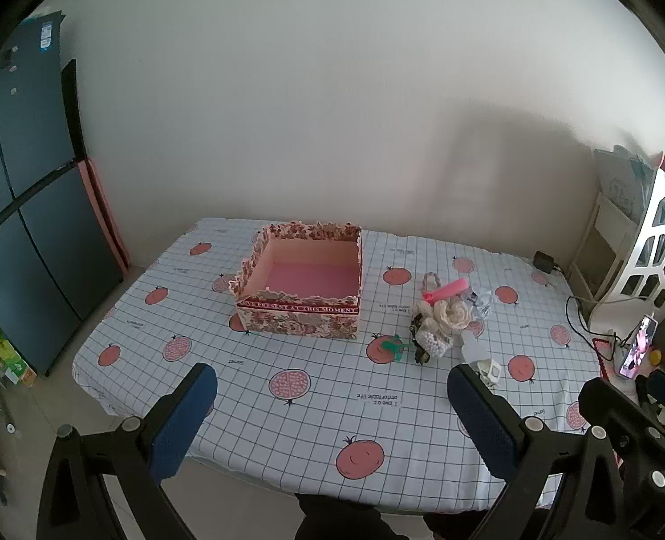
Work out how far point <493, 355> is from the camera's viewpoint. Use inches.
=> Roughly 18.0 inches
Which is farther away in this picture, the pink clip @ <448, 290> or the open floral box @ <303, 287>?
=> The open floral box
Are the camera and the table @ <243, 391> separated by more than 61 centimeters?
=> No
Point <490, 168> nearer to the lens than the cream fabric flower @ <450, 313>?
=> No
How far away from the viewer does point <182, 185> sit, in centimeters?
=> Roughly 97.4 centimeters
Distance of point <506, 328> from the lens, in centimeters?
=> Roughly 50.7 centimeters
